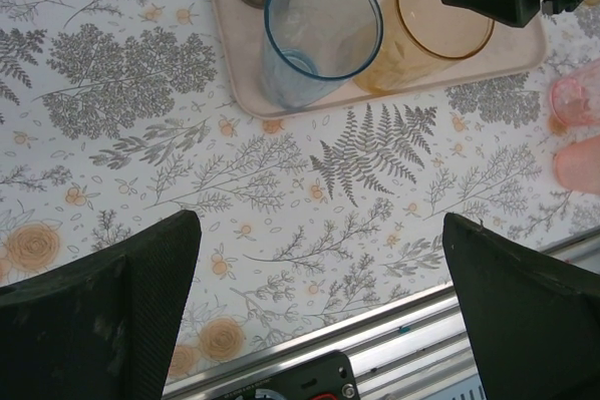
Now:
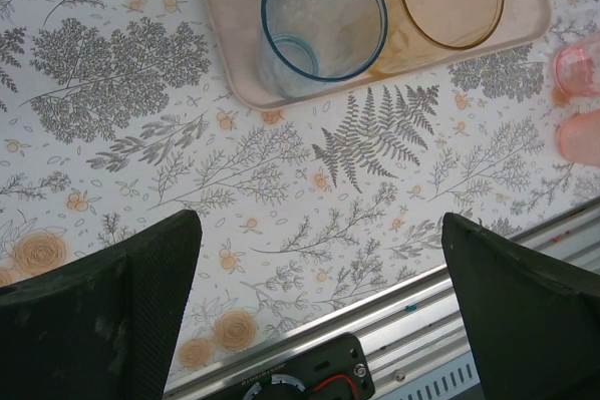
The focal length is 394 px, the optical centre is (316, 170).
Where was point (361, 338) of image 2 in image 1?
[351, 357]
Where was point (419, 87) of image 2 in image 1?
[418, 107]
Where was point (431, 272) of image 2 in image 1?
[426, 293]
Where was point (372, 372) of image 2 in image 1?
[362, 395]
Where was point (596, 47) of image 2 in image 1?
[590, 76]
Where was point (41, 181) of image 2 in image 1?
[43, 174]
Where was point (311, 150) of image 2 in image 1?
[309, 161]
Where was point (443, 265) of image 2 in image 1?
[438, 287]
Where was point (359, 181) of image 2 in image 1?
[355, 195]
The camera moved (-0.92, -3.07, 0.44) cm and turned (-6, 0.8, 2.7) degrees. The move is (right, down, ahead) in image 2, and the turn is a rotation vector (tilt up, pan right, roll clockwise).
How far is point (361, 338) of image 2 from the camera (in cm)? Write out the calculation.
Match in image 1: (351, 357)
Lens distortion: small
With the camera's turn undone = (351, 357) rotated by (6, -0.8, -2.7) degrees = (352, 307)
Shift in y = 307 - 338 = -31 px
Pixels from centre = 307 - 170 = 137 px
Depth = (focal length × move down - pixels from centre × move ahead) / shift = (394 × (-3.07) - 137 × 0.44) / (-31) = (-1209.58 - 60.28) / (-31) = -1269.86 / (-31) = 41.0 cm
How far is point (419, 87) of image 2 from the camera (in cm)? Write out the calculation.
Match in image 1: (418, 107)
Lens distortion: small
With the camera's turn undone = (418, 107) rotated by (6, -0.8, -2.7) degrees = (410, 59)
Shift in y = 59 - 87 = -28 px
Pixels from centre = 59 - 170 = -111 px
Depth = (focal length × move down - pixels from centre × move ahead) / shift = (394 × (-3.07) - (-111) × 0.44) / (-28) = (-1209.58 - (-48.84)) / (-28) = -1160.74 / (-28) = 41.5 cm
